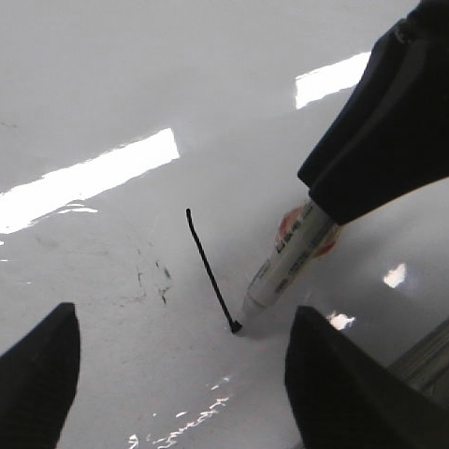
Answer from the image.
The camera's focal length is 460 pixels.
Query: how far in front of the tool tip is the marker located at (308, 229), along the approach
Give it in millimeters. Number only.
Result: 96
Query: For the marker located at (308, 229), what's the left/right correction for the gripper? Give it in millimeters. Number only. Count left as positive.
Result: -58
